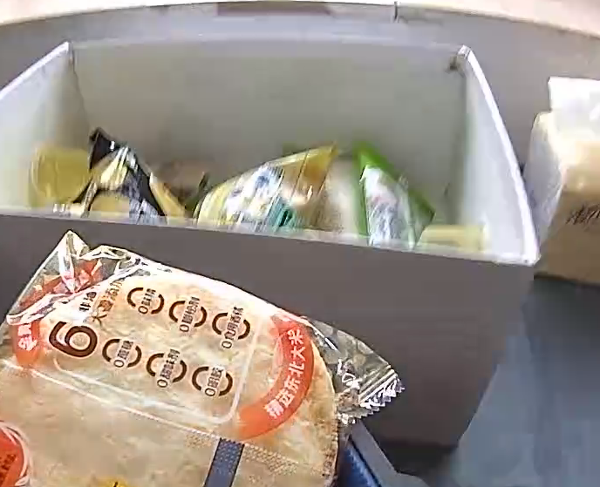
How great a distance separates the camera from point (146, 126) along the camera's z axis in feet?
1.312

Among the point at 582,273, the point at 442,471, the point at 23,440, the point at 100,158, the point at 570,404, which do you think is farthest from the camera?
the point at 582,273

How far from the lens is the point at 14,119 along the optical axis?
0.315 m

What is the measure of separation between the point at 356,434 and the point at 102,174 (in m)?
0.230

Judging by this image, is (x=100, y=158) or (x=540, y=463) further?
(x=100, y=158)

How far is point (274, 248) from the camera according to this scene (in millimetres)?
195

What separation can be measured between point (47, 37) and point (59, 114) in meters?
0.117

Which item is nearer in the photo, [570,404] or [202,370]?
[202,370]

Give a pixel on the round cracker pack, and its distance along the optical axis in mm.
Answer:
[158,431], 101 mm

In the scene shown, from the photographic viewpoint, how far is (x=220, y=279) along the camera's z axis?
0.686 ft

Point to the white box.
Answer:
[219,240]

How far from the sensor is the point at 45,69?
34.4cm

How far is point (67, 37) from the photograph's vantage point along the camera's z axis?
1.401 feet

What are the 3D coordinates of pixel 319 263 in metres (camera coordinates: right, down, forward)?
(0.007, 0.007, 0.196)

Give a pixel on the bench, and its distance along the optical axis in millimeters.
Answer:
(594, 396), 272 millimeters

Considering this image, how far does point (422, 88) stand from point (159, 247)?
9.05 inches

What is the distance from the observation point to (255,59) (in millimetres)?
356

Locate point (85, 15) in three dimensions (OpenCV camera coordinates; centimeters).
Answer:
(-17.5, -20.6, 41.4)

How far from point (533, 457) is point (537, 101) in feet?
0.947

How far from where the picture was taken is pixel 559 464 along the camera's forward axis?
0.791 feet
